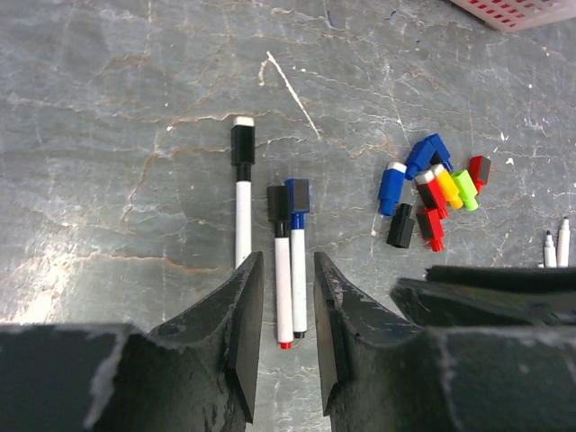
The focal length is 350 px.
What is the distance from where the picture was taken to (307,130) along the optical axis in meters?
0.25

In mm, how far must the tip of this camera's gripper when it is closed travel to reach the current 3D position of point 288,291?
81

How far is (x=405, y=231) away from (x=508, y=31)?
0.768 feet

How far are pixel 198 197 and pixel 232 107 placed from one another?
0.06 m

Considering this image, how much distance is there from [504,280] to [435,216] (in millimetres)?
112

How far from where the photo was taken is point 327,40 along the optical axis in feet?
0.84

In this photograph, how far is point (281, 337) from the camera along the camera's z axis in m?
0.22

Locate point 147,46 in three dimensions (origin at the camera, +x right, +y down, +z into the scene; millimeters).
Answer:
(-87, -100, 206)

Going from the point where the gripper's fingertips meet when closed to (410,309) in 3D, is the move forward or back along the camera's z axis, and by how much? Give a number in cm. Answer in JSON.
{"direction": "forward", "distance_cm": 3.4}

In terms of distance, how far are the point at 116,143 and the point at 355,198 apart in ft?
0.53

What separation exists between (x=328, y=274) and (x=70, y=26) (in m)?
0.20

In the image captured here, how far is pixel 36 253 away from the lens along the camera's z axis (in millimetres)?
177

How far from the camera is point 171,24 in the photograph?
0.21 m

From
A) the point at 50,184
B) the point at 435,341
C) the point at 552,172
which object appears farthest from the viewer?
the point at 552,172

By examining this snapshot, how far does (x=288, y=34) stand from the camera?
24.5cm

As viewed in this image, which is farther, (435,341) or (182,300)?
(182,300)

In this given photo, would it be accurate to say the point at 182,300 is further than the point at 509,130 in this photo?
No

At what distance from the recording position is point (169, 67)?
0.21 metres

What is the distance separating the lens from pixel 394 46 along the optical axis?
0.28 m

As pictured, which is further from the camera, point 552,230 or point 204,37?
point 552,230

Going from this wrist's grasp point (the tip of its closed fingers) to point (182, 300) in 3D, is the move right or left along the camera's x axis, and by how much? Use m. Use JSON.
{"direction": "left", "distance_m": 0.063}

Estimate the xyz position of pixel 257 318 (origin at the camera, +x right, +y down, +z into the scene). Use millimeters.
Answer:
(-12, 34, 118)

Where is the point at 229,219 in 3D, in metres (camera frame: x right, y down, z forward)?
(-0.040, 0.002, 0.220)

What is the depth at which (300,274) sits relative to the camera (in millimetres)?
228

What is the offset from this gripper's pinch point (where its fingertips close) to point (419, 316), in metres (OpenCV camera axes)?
(0.067, 0.032, 0.029)

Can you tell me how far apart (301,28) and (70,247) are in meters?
0.21

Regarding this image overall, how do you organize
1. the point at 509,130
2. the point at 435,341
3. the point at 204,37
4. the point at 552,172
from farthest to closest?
the point at 552,172 > the point at 509,130 > the point at 204,37 > the point at 435,341
